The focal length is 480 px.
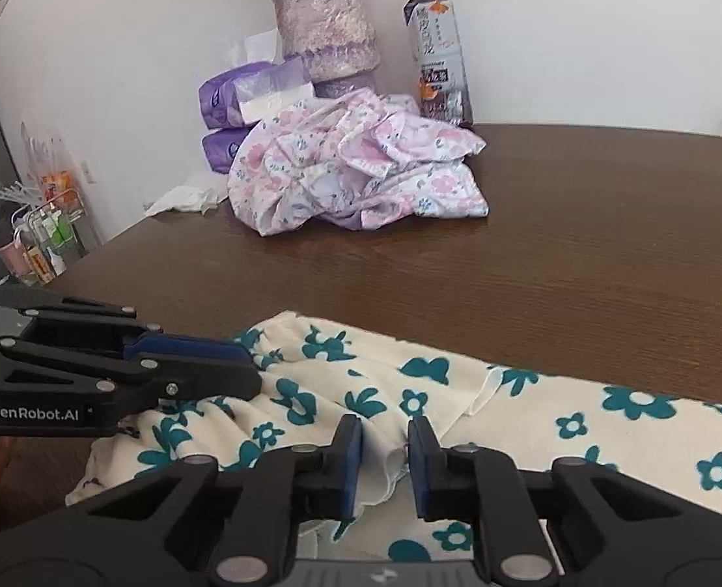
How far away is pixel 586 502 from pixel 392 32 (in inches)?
26.71

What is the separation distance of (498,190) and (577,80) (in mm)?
255

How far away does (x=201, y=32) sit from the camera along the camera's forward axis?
0.853 metres

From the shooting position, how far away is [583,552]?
0.199 feet

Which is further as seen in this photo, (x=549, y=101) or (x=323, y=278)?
(x=549, y=101)

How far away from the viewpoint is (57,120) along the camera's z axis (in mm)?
1495

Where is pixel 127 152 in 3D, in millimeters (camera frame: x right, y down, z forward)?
(-691, -417, 1283)

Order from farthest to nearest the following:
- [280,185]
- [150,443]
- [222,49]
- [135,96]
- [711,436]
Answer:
1. [135,96]
2. [222,49]
3. [280,185]
4. [150,443]
5. [711,436]

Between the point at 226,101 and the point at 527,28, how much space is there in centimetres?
37.3

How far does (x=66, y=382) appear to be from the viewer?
151 mm

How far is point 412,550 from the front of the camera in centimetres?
12.9

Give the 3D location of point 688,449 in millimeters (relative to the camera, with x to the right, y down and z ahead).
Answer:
(110, 52, 131)

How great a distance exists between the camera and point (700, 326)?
0.660ft

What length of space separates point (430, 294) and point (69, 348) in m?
0.200

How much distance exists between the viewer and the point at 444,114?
58.1cm

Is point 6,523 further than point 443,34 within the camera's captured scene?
No

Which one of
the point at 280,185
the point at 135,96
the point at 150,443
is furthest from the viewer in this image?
the point at 135,96

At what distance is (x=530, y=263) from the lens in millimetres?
288

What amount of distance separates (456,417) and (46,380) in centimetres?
15.3

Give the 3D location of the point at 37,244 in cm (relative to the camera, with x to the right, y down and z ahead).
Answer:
(-127.7, -20.1, 160.6)

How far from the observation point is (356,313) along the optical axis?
0.288 meters

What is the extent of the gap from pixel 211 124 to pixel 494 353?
0.516 meters

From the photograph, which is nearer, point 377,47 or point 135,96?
point 377,47
